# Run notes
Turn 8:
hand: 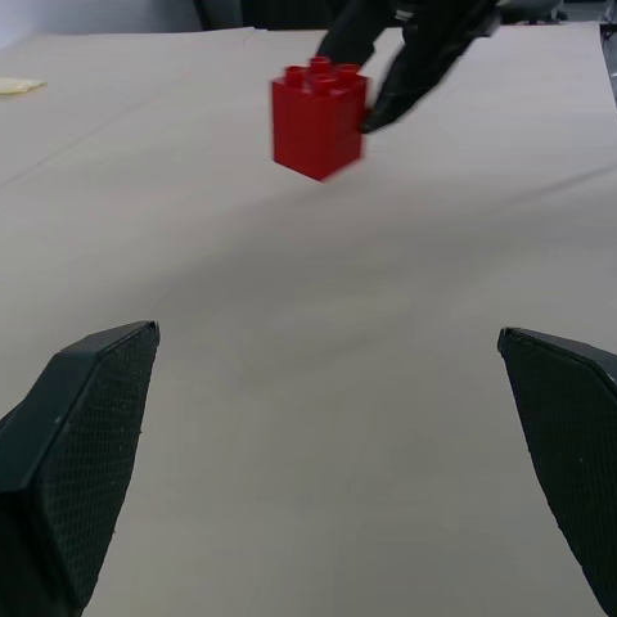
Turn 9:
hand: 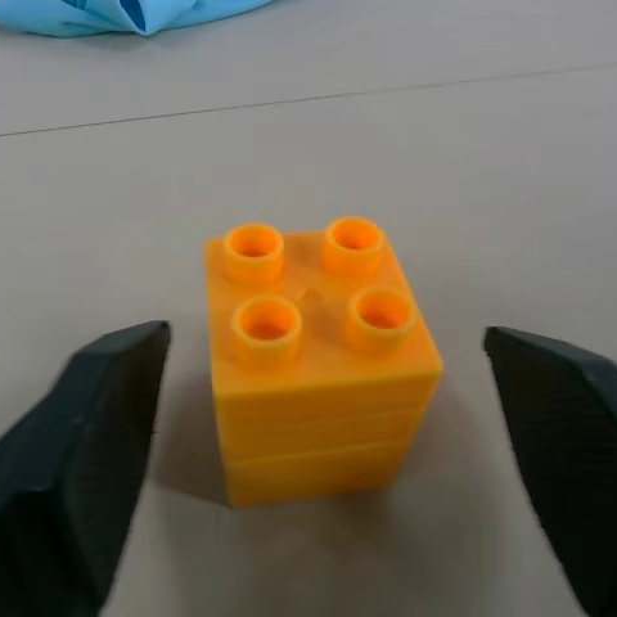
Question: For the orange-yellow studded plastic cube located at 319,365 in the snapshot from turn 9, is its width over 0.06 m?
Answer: no

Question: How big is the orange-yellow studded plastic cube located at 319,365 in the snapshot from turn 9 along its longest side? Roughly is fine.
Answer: About 0.05 m.

